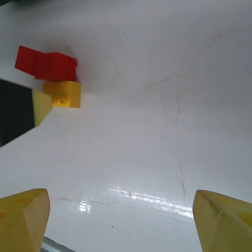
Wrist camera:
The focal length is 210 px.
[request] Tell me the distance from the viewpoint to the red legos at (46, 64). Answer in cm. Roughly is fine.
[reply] 24
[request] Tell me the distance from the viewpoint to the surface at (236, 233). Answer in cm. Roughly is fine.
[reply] 6
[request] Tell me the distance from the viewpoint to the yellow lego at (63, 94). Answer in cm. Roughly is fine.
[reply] 25
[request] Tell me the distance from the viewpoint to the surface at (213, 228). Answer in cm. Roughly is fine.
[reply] 8
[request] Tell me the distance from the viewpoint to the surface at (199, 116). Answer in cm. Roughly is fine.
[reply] 19
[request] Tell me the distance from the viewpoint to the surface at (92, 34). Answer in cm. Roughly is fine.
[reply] 25
